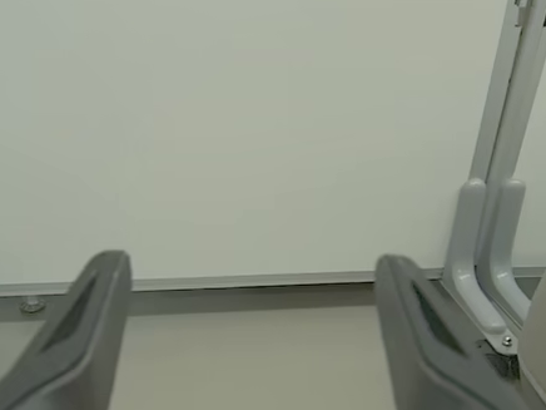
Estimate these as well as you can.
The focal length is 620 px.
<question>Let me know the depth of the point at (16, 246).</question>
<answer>The picture puts the point at (16, 246) at a depth of 0.858 metres.</answer>
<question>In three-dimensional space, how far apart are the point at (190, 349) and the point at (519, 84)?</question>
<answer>The Euclidean distance from the point at (190, 349) to the point at (519, 84) measures 0.615 metres.</answer>
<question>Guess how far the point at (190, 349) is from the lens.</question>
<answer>From the viewpoint of this photo, the point at (190, 349) is 0.904 metres away.</answer>
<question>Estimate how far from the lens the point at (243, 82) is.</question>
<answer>By my estimate, the point at (243, 82) is 0.830 metres from the camera.</answer>
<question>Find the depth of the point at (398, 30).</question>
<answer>The picture puts the point at (398, 30) at a depth of 0.845 metres.</answer>
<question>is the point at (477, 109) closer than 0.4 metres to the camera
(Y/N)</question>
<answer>N</answer>
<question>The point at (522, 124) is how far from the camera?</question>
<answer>The point at (522, 124) lies at roughly 0.939 metres from the camera.</answer>
